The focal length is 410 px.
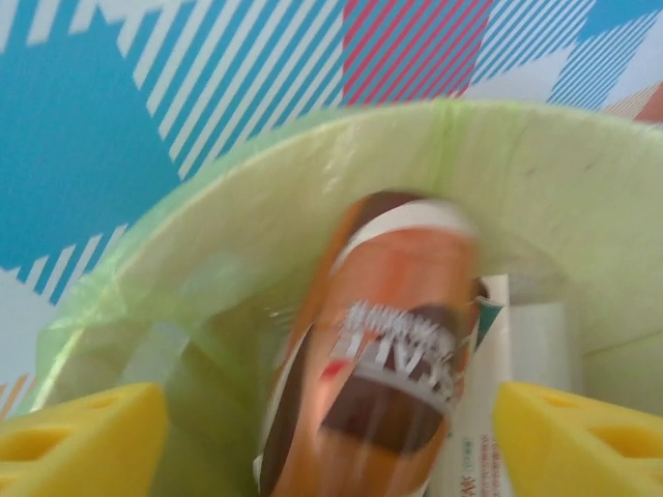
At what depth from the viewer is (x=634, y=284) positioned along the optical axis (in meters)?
0.187

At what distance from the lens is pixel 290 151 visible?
14.7 cm

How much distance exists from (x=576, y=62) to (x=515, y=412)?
0.948 feet

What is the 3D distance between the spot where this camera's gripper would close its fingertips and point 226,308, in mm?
80

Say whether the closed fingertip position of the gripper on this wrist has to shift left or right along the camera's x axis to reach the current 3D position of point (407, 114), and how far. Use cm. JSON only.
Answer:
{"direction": "right", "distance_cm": 3.1}

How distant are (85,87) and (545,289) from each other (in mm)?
235

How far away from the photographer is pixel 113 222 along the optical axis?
0.188m

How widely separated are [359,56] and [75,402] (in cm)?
17.3

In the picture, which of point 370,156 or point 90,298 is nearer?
point 90,298

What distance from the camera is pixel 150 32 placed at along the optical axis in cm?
13.6

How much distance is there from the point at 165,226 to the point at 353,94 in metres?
0.123

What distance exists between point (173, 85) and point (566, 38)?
24.1 centimetres

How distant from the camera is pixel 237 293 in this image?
0.162 meters

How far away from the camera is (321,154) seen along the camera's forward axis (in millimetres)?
154

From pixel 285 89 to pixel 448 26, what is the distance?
0.089 metres

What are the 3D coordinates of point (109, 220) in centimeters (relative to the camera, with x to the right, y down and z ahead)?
(-9.9, -1.4, 18.6)

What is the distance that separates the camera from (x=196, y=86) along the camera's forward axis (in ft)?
0.520

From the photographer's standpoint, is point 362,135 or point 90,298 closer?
point 90,298

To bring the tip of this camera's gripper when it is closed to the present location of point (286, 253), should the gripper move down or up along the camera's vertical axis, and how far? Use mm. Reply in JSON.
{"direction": "up", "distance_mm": 34}

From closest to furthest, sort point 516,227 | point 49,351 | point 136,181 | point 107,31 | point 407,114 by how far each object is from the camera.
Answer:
1. point 49,351
2. point 107,31
3. point 407,114
4. point 136,181
5. point 516,227

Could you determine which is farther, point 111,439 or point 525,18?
point 525,18

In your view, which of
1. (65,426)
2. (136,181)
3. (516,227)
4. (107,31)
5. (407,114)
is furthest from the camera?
(516,227)

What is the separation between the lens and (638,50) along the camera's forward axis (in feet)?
1.015

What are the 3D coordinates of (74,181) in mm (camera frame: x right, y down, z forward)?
(-102, -28, 163)

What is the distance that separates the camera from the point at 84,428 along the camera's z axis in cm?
6.8

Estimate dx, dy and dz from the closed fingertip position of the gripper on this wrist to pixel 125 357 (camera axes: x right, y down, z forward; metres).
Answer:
(-0.062, -0.002, 0.031)

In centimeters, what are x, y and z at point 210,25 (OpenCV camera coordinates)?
(-4.1, -8.0, 14.4)
